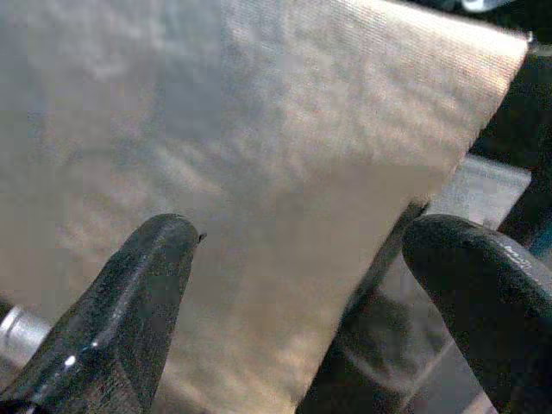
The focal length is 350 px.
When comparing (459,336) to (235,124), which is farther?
(235,124)

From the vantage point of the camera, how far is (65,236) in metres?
0.293

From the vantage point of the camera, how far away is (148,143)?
0.236 metres

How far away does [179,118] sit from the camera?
22.4 centimetres

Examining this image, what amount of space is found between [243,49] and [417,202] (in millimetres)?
144

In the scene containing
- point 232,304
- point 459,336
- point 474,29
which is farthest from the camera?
point 232,304

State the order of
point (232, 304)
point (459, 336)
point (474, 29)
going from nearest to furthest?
point (459, 336) < point (474, 29) < point (232, 304)

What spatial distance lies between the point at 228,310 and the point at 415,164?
18.3 centimetres

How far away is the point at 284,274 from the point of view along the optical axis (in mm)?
263

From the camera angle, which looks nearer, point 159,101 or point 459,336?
point 459,336

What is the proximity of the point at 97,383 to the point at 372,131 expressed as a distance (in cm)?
18.8

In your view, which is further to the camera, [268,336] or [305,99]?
[268,336]

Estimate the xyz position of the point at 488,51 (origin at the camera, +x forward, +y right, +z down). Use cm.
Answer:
(18.6, 11.6, -8.1)

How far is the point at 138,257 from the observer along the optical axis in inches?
2.81

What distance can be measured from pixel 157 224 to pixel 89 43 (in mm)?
187

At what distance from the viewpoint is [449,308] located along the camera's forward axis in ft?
0.275

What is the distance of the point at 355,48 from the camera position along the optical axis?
0.193 m

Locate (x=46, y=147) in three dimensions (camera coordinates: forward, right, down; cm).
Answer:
(25.8, -16.8, -4.0)

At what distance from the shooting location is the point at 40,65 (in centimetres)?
23.1

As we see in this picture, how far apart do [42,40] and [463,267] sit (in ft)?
0.874

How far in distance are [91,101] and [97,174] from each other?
0.053 m

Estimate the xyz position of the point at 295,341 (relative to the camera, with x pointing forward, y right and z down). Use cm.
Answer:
(29.2, 1.9, 11.8)

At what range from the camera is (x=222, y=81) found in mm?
210
